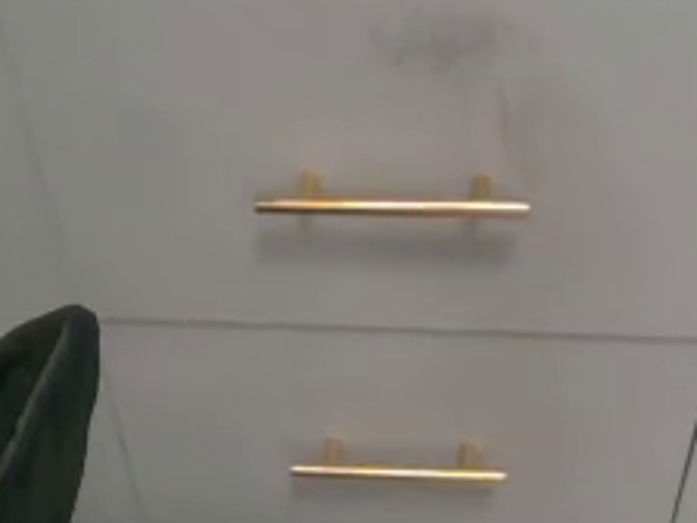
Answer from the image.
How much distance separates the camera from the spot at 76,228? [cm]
Approximately 59.9 cm.
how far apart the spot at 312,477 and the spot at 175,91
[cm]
The distance is about 29.8 cm.
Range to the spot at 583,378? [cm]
61.6 cm, roughly.
